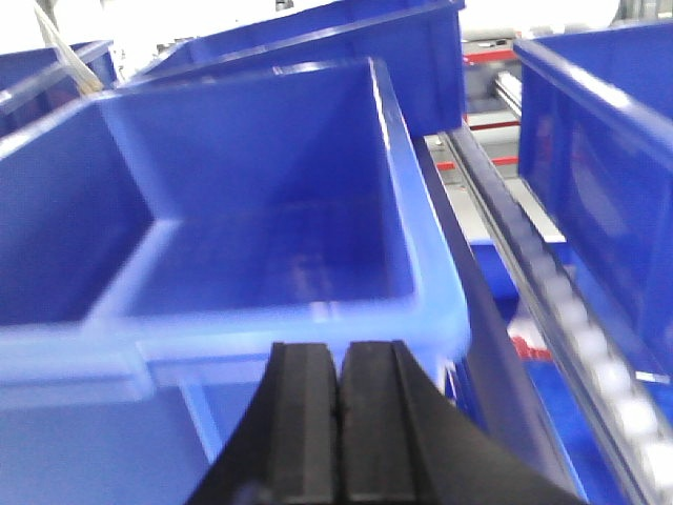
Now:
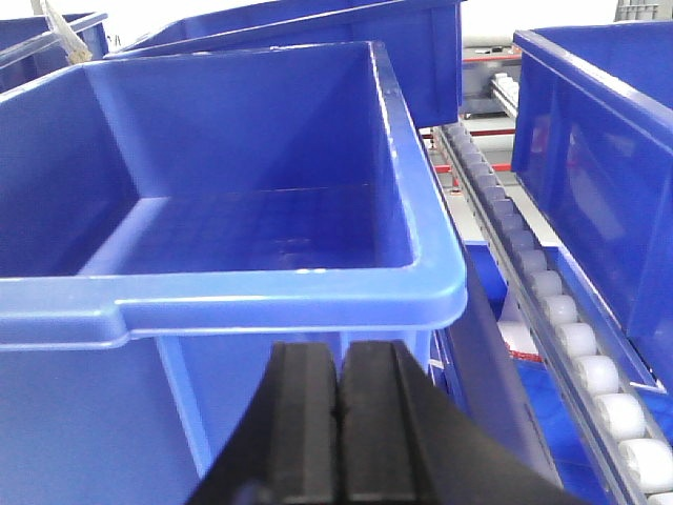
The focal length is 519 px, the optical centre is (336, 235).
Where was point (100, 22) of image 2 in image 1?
[107, 50]
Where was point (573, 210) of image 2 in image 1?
[579, 215]
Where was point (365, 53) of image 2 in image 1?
[366, 72]
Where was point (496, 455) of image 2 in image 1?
on the gripper
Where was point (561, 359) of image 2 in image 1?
[573, 365]
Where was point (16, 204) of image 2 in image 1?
[38, 239]
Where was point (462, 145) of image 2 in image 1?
[467, 151]
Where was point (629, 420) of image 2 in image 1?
[642, 422]
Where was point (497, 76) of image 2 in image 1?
[500, 75]
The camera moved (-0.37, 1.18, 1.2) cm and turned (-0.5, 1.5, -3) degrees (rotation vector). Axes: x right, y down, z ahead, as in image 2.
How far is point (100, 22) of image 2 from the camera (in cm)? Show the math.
Match in image 1: (107, 50)
Lens distortion: small
Corrected for the turn = (107, 50) rotated by (0.5, -1.5, 3) degrees = (100, 30)
Parallax in y = 30 - 22 = 8 px, too small to triangulate
Estimated depth ≈ 99.3 cm
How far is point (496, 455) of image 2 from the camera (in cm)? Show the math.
Match in image 1: it moves with the camera, so can't triangulate
Estimated depth ≈ 7.4 cm
